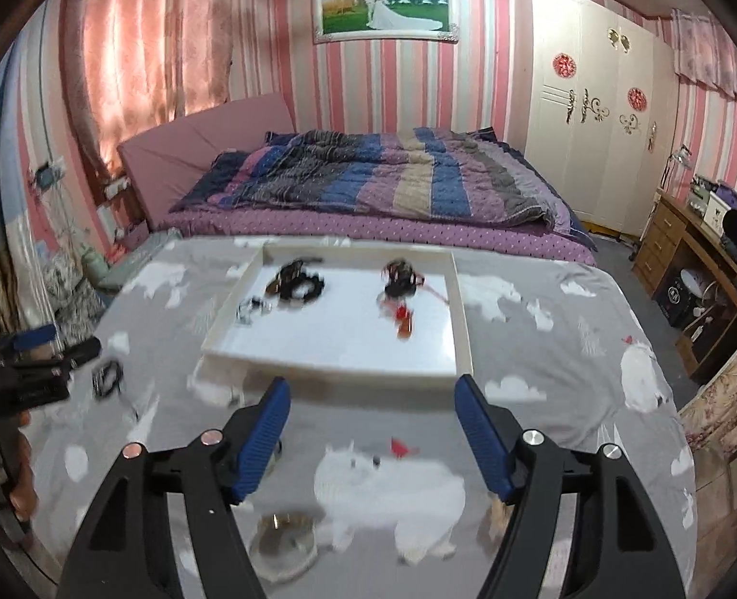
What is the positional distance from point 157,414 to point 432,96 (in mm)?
2972

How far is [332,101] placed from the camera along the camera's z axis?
244.9 centimetres

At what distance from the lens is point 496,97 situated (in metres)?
2.112

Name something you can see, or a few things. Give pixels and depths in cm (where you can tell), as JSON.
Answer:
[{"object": "black bracelet", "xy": [107, 377]}, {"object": "shallow white tray", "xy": [458, 313], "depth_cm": 38.3}]

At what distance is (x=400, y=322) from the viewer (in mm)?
402

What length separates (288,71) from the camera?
225.2 cm

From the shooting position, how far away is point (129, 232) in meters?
1.176

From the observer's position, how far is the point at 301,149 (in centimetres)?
172.8

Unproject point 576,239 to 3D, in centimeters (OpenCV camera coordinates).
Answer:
(89.4, -25.7, 102.6)

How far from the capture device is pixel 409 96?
7.565ft

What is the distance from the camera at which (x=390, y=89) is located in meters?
2.286

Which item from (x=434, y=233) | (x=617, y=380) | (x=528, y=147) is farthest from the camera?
(x=528, y=147)

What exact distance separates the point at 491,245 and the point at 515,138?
1.810 m

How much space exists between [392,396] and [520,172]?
175.3 cm

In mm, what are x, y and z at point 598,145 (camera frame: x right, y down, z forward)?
(1898, -1276, 1633)

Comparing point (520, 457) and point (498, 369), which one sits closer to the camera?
point (520, 457)

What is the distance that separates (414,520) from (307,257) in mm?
420

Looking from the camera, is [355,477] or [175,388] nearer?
[355,477]
